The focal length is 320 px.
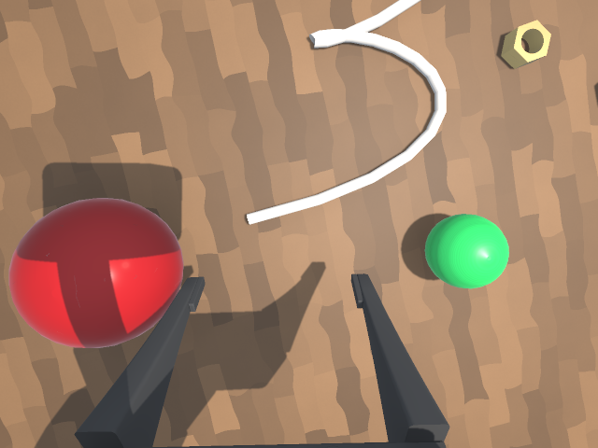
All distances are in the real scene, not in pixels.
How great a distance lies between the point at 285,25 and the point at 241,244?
12.2 cm

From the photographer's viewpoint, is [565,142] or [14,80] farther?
[565,142]

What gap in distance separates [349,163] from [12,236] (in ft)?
0.623

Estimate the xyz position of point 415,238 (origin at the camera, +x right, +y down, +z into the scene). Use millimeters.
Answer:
(69, 9, 191)

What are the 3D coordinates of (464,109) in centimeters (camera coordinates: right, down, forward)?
(9.6, -6.6, 18.5)

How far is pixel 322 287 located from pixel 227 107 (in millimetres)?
115

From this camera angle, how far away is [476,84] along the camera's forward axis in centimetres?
18.4

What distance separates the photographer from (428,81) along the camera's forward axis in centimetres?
18.0

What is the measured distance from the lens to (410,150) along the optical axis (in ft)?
0.589

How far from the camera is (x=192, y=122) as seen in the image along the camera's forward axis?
0.176m

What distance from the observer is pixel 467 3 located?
180 mm

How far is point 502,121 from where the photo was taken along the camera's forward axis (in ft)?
0.615

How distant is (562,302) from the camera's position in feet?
0.660

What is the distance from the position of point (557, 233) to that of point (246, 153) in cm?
19.4

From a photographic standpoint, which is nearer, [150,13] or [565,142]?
[150,13]

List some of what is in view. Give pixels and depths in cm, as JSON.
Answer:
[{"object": "ball", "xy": [95, 273], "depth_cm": 11.8}, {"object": "nut", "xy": [533, 41], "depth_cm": 18.0}]

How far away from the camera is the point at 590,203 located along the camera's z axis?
0.643 feet
